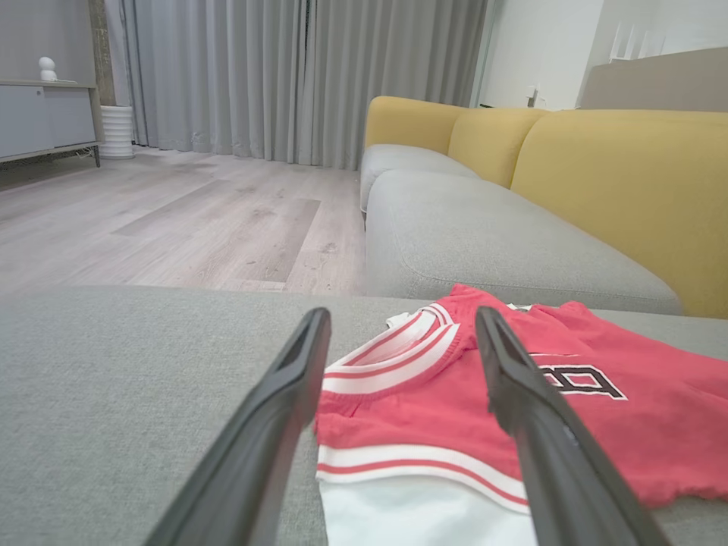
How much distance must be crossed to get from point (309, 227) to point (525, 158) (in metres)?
1.008

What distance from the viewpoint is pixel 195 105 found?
3377 mm

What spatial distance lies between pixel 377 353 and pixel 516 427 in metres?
0.195

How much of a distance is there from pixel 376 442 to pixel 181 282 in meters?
1.146

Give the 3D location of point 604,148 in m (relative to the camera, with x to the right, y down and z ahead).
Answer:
(0.673, -0.352, 0.986)

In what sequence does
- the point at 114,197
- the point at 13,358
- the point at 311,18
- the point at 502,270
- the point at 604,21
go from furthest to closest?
the point at 311,18, the point at 114,197, the point at 604,21, the point at 502,270, the point at 13,358

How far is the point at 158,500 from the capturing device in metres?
0.181

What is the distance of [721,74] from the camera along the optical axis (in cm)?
93.7

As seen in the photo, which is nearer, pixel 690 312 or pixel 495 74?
pixel 690 312

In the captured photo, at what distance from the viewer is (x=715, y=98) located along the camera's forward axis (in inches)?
37.57

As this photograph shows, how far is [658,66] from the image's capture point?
3.888 feet

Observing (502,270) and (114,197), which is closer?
(502,270)

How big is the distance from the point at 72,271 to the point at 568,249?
138.1cm

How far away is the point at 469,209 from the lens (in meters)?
0.896

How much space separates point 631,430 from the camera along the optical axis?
21.2cm

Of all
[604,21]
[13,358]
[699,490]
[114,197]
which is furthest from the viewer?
[114,197]

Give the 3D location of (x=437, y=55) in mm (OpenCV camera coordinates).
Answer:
(641, -1892, 3239)

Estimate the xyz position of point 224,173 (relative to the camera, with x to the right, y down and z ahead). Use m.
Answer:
(-0.987, -0.711, 2.788)

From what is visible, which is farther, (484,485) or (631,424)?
(631,424)

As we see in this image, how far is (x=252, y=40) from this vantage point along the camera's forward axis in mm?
3195

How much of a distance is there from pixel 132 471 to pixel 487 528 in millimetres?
184

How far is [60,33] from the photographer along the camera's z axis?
248.2 centimetres

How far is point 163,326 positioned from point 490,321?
12.49 inches
